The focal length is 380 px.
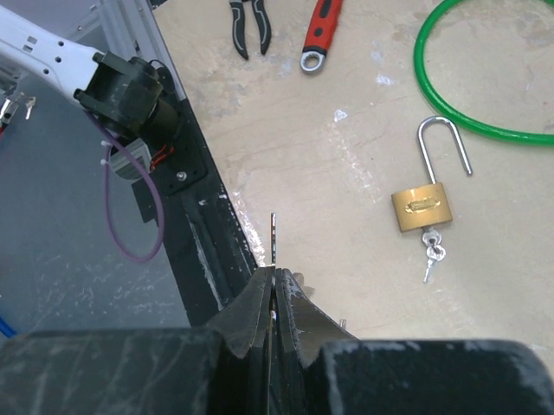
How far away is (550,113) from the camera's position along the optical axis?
41.0cm

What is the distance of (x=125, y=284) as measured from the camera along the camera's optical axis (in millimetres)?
521

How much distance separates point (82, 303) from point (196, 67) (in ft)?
1.260

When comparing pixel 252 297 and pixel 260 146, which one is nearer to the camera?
pixel 252 297

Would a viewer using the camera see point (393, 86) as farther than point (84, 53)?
Yes

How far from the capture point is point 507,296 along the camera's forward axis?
0.387m

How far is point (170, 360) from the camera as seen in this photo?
32mm

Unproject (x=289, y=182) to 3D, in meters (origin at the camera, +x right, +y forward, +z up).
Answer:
(0.016, 0.487, 0.032)

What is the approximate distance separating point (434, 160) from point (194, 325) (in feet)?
1.174

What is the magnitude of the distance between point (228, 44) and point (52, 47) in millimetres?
244

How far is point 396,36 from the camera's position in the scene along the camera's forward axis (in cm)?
48.4

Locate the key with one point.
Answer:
(273, 238)

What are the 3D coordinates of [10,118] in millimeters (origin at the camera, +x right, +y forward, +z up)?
(-463, 652, 154)

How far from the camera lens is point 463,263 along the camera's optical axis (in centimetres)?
40.7

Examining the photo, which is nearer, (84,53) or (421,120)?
(84,53)

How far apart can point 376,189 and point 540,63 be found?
232 millimetres

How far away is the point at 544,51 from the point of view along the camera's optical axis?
426 mm

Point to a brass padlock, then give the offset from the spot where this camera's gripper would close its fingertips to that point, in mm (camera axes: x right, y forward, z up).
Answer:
(422, 207), offset (163, 268, 28)

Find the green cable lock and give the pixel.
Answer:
(529, 136)

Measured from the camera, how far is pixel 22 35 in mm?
392
